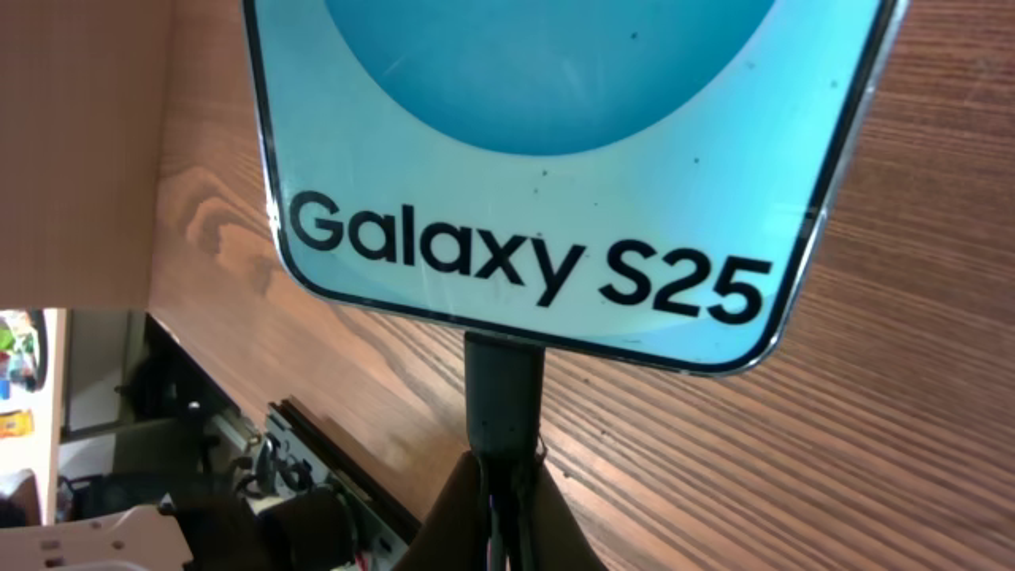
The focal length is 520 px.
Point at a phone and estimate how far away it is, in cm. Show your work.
Position in the image: (555, 165)
Edges: (267, 187), (834, 187)
Span in pixels = 834 − 267 = 567 px
Real span ≈ 6.3 cm
Depth = focal length × real span ÷ span in pixels = 520 × 6.3 ÷ 567 = 5.8 cm
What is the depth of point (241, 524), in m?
0.337
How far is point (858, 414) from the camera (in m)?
0.221
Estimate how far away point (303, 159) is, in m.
0.061
